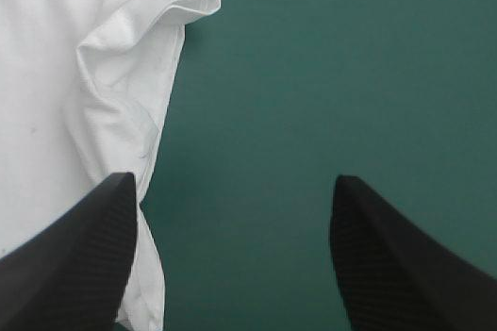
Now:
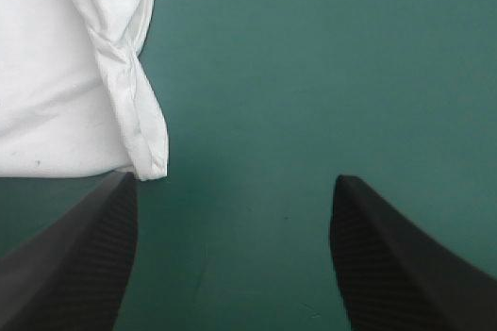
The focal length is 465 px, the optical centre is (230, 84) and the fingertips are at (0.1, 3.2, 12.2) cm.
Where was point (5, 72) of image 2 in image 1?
[12, 219]
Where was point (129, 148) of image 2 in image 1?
[129, 313]
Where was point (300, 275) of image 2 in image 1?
out of view
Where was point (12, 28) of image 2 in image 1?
[21, 177]
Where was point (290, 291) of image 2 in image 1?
out of view
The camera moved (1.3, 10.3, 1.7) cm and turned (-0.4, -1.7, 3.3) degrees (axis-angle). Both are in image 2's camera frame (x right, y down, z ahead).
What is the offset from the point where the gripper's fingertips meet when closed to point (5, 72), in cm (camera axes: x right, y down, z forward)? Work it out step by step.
In image 1: (12, 219)
Lens distortion: small
Without the rotation = (12, 219) rotated by (0.4, 1.7, -3.3) degrees = (37, 225)
Parallax in y = 225 - 72 = 153 px
Pixels from centre = 225 - 84 = 141 px
Depth = (focal length · move down - pixels from centre · move ahead) / parallax = (465 · 10.3 - 141 · 1.7) / 153 = (4789.5 - 239.7) / 153 = 4549.8 / 153 = 29.7 cm
Right of the camera ≈ -14.2 cm
Down from the camera ≈ -0.8 cm
Offset = (right, down, depth) - fingertips = (-14.2, -0.8, 29.7) - (0.1, 3.2, 12.2) = (-14.3, -4.0, 17.5) cm
If I closed now, would that point be between the fingertips? no
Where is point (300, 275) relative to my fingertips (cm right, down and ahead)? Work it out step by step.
In image 1: out of view, so can't triangulate
Depth by eye ≈ 30.6 cm
Right of the camera = (x - centre x) · depth / focal length = (300 - 230) · 30.6 / 465 = 4.6 cm
Down from the camera = (y - centre y) · depth / focal length = (275 - 84) · 30.6 / 465 = 12.6 cm
Offset = (right, down, depth) - fingertips = (4.6, 12.6, 30.6) - (0.1, 3.2, 12.2) = (4.5, 9.4, 18.4) cm
If I closed now, would that point be between the fingertips? no
